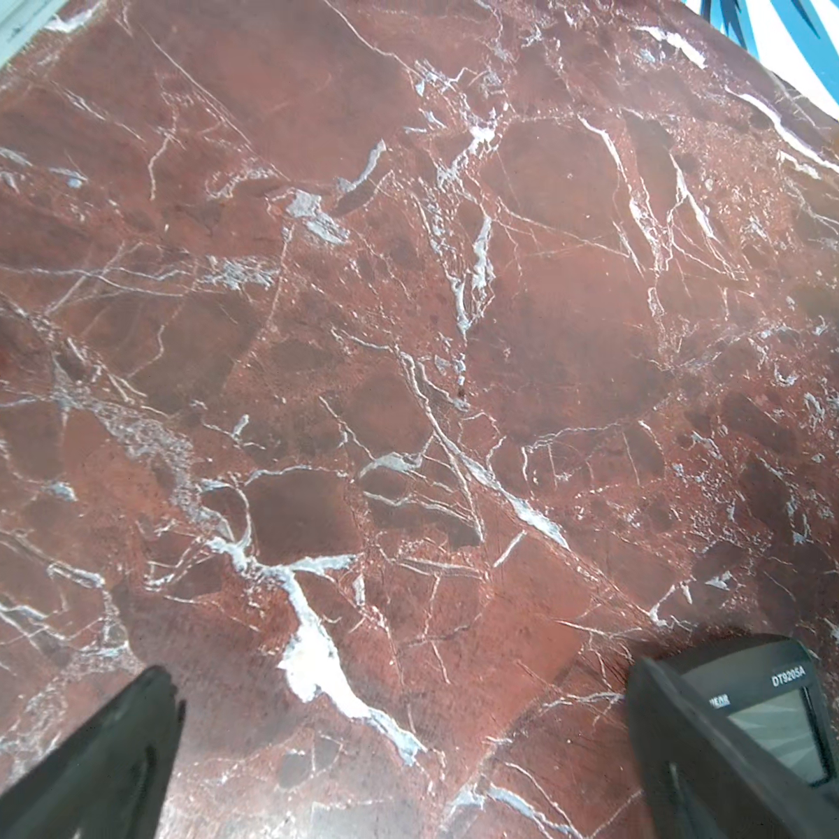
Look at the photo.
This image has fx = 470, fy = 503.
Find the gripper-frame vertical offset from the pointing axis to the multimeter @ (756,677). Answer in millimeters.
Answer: 97 mm down.
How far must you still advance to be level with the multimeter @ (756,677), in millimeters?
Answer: 71 mm.
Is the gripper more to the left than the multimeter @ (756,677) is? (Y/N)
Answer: Y.
